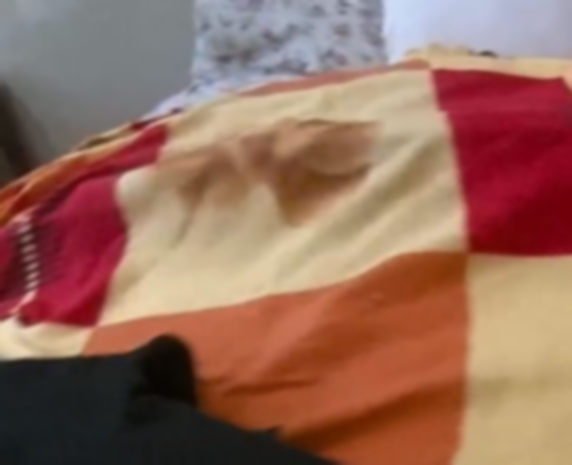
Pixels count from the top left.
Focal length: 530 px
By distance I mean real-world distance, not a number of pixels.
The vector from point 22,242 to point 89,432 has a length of 0.323m.
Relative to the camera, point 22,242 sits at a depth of 0.473m.
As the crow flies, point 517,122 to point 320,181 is 0.124m.
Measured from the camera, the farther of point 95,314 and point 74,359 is point 95,314.
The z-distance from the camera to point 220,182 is 0.370m.
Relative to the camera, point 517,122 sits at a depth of 0.288m.
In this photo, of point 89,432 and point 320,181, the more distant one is point 320,181.
